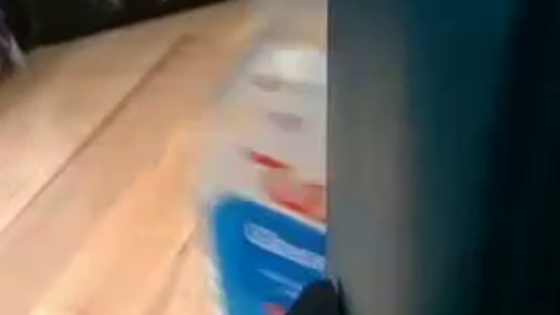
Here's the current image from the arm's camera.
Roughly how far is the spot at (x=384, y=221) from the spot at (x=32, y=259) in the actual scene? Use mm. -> 275 millimetres
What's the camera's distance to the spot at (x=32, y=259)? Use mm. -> 312 millimetres
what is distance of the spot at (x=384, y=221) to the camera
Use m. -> 0.069 metres
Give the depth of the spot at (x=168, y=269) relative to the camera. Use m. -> 0.301 metres
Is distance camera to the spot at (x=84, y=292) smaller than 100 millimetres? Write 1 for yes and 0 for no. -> 0
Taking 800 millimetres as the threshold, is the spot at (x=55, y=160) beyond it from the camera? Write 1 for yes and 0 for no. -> 0
